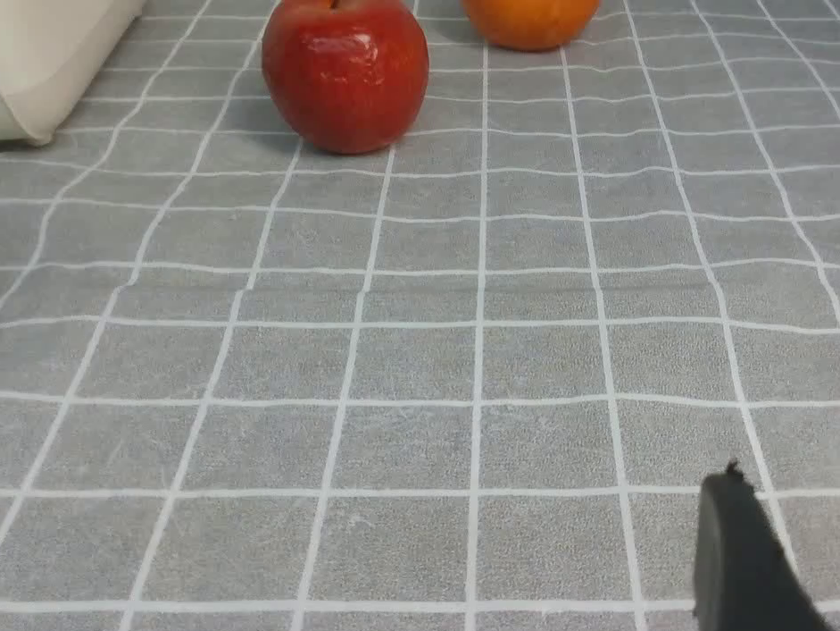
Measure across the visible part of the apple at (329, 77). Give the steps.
Actual span ≈ 8.0 cm
Opposite edges: (264, 77), (428, 77)
Apparent span = 428 − 264 = 164 px
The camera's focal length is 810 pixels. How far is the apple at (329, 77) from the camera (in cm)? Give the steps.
Distance from the camera = focal length × actual span ÷ apparent span = 810 × 8.0 ÷ 164 = 39.5 cm
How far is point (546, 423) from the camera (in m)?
0.29
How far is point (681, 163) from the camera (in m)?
0.43
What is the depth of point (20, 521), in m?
0.27
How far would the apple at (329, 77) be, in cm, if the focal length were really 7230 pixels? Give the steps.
Distance from the camera = focal length × actual span ÷ apparent span = 7230 × 8.0 ÷ 164 = 352.7 cm
